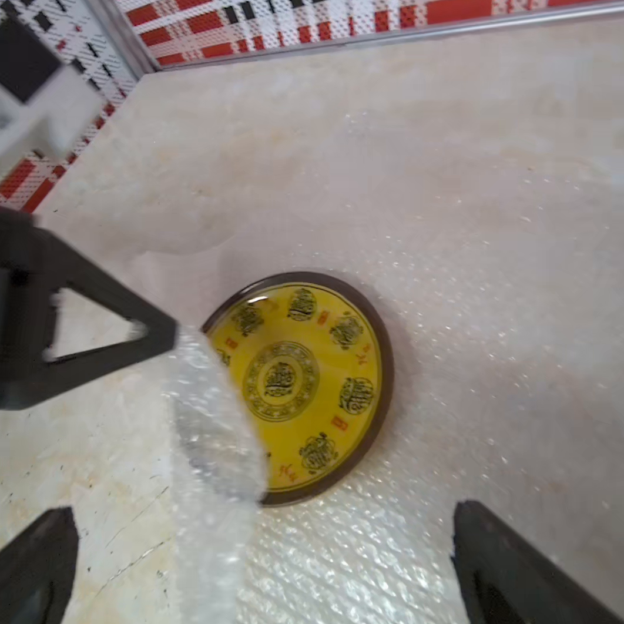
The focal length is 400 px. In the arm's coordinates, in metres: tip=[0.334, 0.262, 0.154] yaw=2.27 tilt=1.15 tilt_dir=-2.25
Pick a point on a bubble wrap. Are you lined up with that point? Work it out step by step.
Bubble wrap: at (337, 584)
Where the gripper would land if it went straight down: (372, 593)
Error right in the picture ≈ -0.017 m
Error up in the picture ≈ 0.004 m
Picture right, in the arm's axes = (cos(yaw), sin(yaw)) = (cos(2.27), sin(2.27)) = (-0.644, 0.765)
Picture up, in the arm's axes = (-sin(yaw), cos(yaw)) = (-0.765, -0.644)
Move = error right × picture right + error up × picture up = -0.017 × (-0.644, 0.765) + 0.004 × (-0.765, -0.644) = (0.008, -0.016) m
Target = tip + move = (0.334, 0.262) + (0.008, -0.016) = (0.342, 0.246) m
Length of the move = √(0.008² + (-0.016)²) = 0.018 m
Lined up (within 0.02 m)? 0.018 < 0.02, so yes
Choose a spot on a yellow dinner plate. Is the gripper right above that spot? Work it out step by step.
Yellow dinner plate: at (306, 389)
Where the gripper would land if it went straight down: (372, 593)
Error right in the picture ≈ -0.023 m
Error up in the picture ≈ 0.106 m
Picture right, in the arm's axes = (cos(yaw), sin(yaw)) = (cos(2.27), sin(2.27)) = (-0.644, 0.765)
Picture up, in the arm's axes = (-sin(yaw), cos(yaw)) = (-0.765, -0.644)
Move = error right × picture right + error up × picture up = -0.023 × (-0.644, 0.765) + 0.106 × (-0.765, -0.644) = (-0.066, -0.086) m
Target = tip + move = (0.334, 0.262) + (-0.066, -0.086) = (0.268, 0.176) m
Length of the move = √((-0.066)² + (-0.086)²) = 0.108 m
Lined up (within 0.02 m)? 0.108 ≥ 0.02, so no
